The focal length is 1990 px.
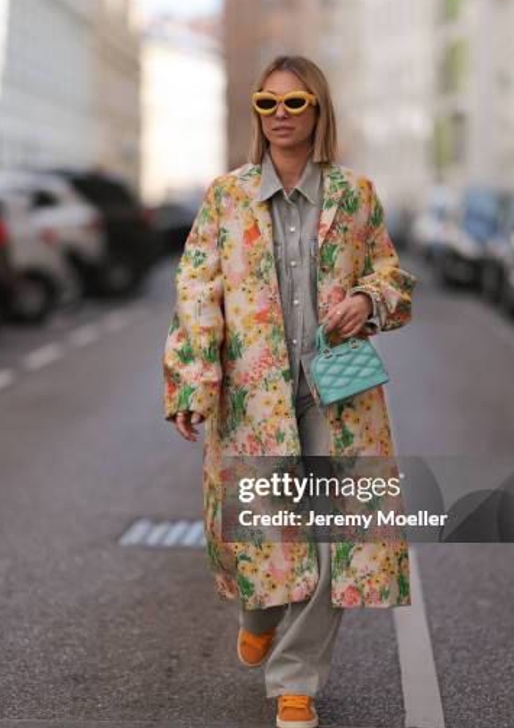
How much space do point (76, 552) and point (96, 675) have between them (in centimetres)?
237

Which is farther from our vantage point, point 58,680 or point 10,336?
point 10,336

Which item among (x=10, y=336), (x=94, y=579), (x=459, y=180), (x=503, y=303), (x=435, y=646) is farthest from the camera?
(x=459, y=180)

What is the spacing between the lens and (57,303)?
25.1 meters

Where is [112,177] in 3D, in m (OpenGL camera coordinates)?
(-2.27, 2.93, -31.28)

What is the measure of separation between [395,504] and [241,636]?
0.66m

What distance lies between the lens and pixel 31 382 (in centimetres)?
1666

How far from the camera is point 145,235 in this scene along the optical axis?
30.4 metres

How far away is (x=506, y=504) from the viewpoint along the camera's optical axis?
5.15 metres

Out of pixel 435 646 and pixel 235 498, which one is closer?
pixel 235 498

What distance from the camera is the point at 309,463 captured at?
17.2 feet

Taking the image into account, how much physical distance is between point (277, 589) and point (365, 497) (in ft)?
1.09

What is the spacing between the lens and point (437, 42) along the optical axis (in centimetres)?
7962

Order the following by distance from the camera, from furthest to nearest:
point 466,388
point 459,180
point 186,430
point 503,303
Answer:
point 459,180
point 503,303
point 466,388
point 186,430

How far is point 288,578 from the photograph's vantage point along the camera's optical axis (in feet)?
17.0

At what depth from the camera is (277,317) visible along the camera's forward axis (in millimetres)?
5179

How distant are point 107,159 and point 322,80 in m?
71.9

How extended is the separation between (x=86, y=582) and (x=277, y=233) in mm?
2704

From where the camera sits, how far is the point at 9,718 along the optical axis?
17.5 ft

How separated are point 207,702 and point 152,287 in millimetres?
30429

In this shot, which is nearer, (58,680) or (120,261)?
(58,680)

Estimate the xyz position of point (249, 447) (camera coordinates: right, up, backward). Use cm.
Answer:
(-2, -22, -522)

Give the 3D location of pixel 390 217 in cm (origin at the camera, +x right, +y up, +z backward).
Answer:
(429, 471, -6419)
